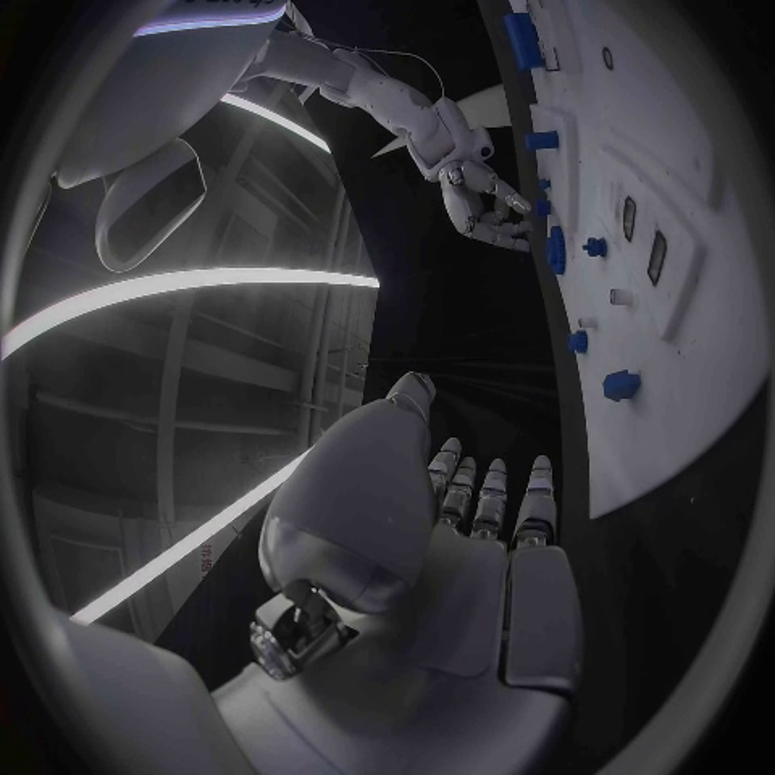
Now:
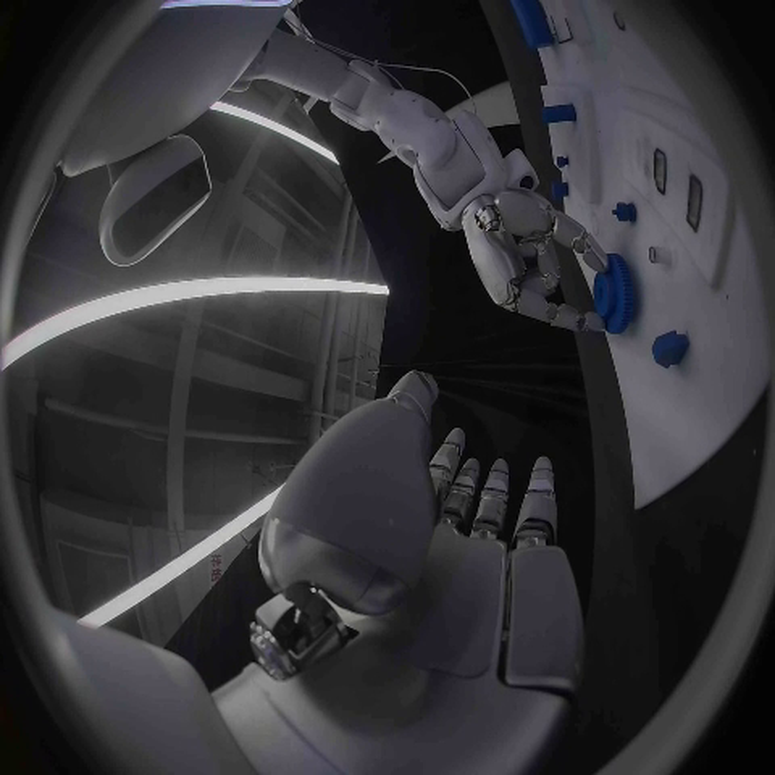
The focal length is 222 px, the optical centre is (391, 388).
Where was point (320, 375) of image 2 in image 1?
[310, 366]
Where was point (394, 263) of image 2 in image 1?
[385, 258]
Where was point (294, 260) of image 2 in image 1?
[286, 250]
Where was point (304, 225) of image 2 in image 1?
[296, 215]
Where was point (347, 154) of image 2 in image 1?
[341, 146]
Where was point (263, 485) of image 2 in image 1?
[253, 475]
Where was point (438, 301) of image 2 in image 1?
[427, 297]
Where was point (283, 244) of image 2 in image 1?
[275, 234]
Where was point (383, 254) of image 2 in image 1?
[374, 248]
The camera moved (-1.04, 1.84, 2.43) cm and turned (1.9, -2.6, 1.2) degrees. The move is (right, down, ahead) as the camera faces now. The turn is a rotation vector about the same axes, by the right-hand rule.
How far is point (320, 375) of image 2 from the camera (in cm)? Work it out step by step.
Match in image 1: (310, 366)
Lens distortion: small
Corrected for the turn = (310, 366) rotated by (-1.9, 2.6, -1.2) degrees = (321, 375)
Disparity in x = 321 - 320 = 1 px, too small to triangulate
Estimated depth ≈ 206.6 cm
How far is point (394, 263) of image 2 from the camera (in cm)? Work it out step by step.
Match in image 1: (385, 258)
Lens distortion: too large to triangulate
Estimated depth ≈ 159.1 cm
